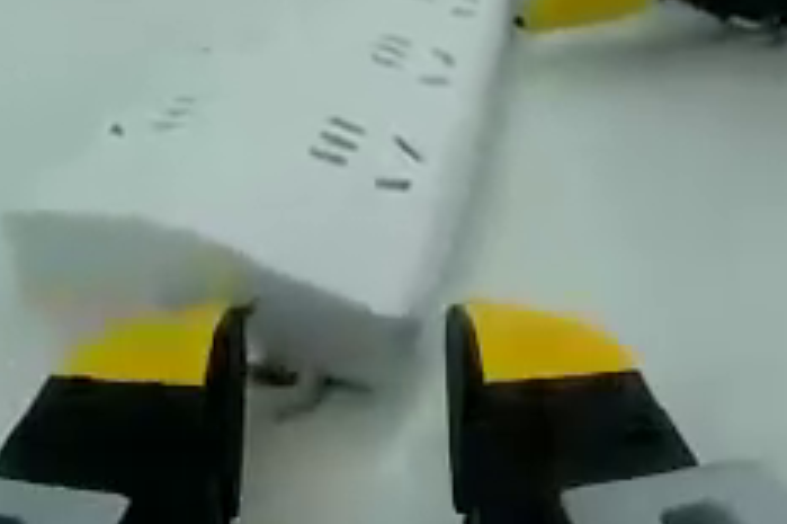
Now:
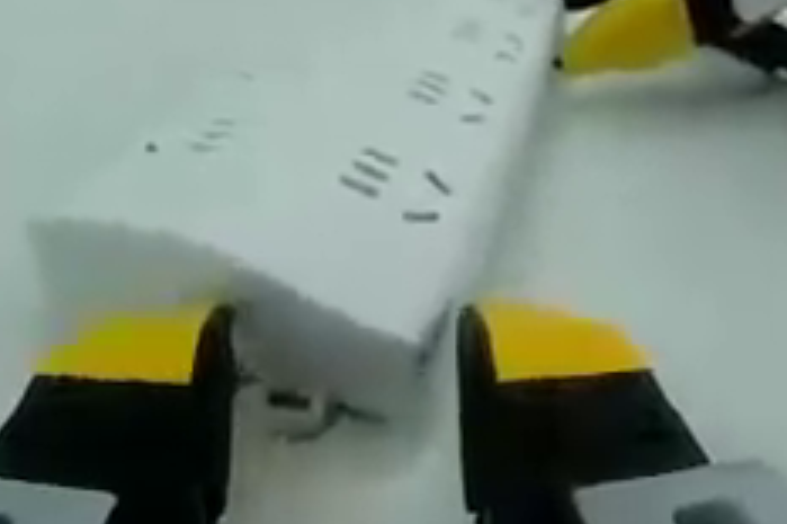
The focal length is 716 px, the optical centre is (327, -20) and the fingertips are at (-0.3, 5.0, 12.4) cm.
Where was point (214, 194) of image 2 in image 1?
[183, 174]
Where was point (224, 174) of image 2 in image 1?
[192, 152]
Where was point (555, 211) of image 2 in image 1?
[518, 170]
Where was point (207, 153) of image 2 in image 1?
[171, 132]
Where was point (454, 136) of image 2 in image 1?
[418, 100]
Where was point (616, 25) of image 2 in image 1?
out of view
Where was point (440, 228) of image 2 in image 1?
[413, 196]
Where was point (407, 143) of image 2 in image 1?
[372, 110]
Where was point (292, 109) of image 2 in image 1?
[256, 81]
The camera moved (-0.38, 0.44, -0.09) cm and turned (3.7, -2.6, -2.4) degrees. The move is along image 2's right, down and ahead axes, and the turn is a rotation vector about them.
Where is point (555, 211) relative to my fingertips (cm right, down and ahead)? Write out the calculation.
Same point in image 1: (518, 170)
Lens distortion: too large to triangulate
Depth ≈ 18.4 cm
Right of the camera ≈ 6.3 cm
Down from the camera ≈ 6.4 cm
From the fingertips = (right, down, depth) − fingertips = (6.3, 6.4, 18.4) − (-0.3, 5.0, 12.4) = (6.6, 1.4, 6.0) cm
Between the fingers? no
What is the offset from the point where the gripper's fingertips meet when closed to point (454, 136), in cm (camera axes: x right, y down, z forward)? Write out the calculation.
Same point in image 1: (418, 100)
Lens distortion: too large to triangulate
Depth ≈ 17.5 cm
Right of the camera = (x − centre x) × depth ÷ focal length = (454 − 327) × 17.5 ÷ 716 = 3.1 cm
Down from the camera = (y − centre y) × depth ÷ focal length = (136 − (-20)) × 17.5 ÷ 716 = 3.8 cm
From the fingertips = (right, down, depth) − fingertips = (3.1, 3.8, 17.5) − (-0.3, 5.0, 12.4) = (3.4, -1.2, 5.1) cm
Between the fingers? no
